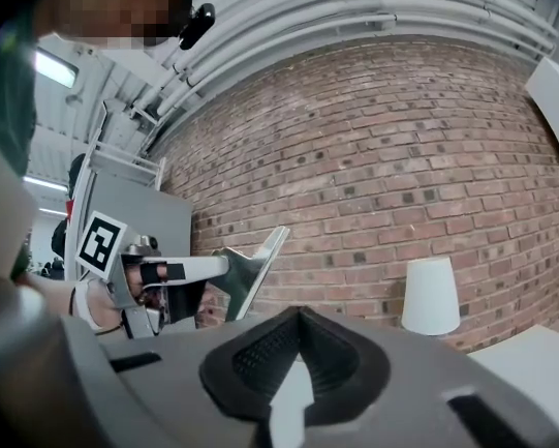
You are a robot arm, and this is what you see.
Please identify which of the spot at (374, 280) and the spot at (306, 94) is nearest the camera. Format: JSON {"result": "spot at (374, 280)"}
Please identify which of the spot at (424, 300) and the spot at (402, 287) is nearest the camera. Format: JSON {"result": "spot at (424, 300)"}
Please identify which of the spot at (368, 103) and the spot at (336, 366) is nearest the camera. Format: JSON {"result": "spot at (336, 366)"}
